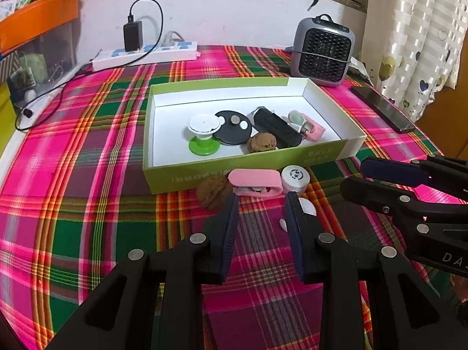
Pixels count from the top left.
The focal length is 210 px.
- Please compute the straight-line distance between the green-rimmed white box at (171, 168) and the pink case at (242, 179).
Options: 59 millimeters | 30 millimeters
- 59 millimeters
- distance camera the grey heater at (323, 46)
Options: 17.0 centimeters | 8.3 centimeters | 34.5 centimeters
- 34.5 centimeters
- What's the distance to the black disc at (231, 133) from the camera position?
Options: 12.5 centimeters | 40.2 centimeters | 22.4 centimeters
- 22.4 centimeters
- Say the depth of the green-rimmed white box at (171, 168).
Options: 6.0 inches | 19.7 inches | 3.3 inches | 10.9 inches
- 6.0 inches
